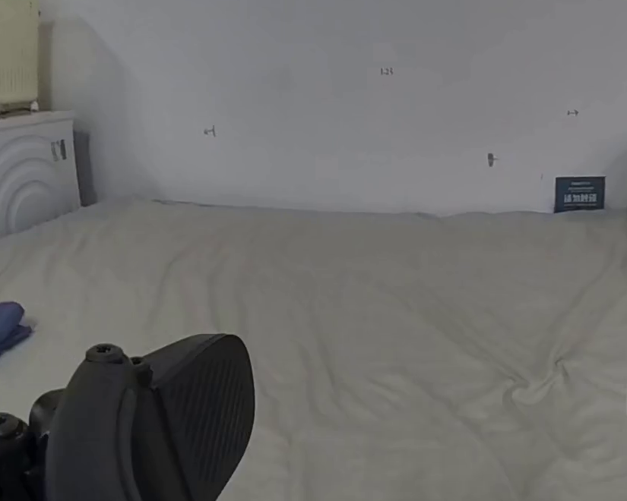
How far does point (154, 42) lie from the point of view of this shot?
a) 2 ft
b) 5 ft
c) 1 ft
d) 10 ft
b)
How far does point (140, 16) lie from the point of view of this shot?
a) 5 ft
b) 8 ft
a)
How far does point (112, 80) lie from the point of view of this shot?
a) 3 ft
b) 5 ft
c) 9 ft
b)
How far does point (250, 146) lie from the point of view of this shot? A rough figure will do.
5 ft
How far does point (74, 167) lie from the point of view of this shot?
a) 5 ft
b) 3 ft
a)
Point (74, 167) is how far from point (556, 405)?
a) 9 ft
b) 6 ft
b)
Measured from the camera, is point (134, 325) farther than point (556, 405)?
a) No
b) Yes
b)
